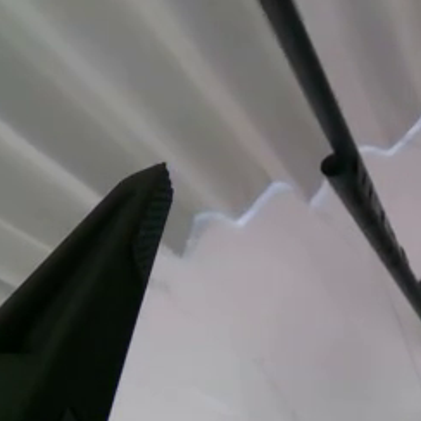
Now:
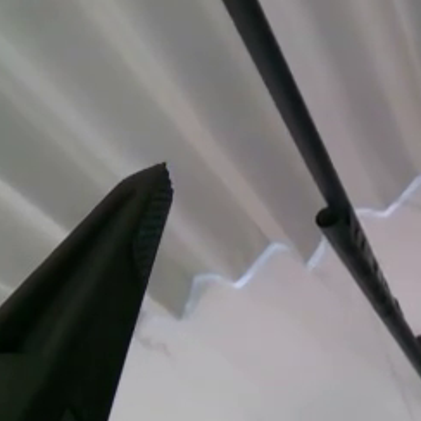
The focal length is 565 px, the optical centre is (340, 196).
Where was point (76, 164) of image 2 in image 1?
[72, 100]
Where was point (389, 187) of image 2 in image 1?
[394, 125]
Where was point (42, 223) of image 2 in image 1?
[41, 162]
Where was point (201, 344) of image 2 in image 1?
[203, 282]
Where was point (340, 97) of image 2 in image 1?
[348, 32]
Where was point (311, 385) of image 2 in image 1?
[313, 325]
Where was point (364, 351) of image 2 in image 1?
[367, 293]
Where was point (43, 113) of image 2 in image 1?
[35, 45]
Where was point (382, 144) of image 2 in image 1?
[389, 82]
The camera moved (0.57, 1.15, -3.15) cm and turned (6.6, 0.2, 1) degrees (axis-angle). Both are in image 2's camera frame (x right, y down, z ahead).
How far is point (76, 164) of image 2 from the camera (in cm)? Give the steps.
Match in image 1: (72, 100)
Lens distortion: small
Without the rotation = (72, 100) rotated by (-6.6, -0.2, -1) degrees = (72, 170)
Shift in y = 170 - 164 = 6 px, too small to triangulate
Estimated depth ≈ 105.4 cm
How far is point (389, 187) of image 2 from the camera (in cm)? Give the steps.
Match in image 1: (394, 125)
Lens distortion: small
Without the rotation = (394, 125) rotated by (-6.6, -0.2, -1) degrees = (391, 190)
Shift in y = 190 - 187 = 3 px, too small to triangulate
Estimated depth ≈ 138.3 cm
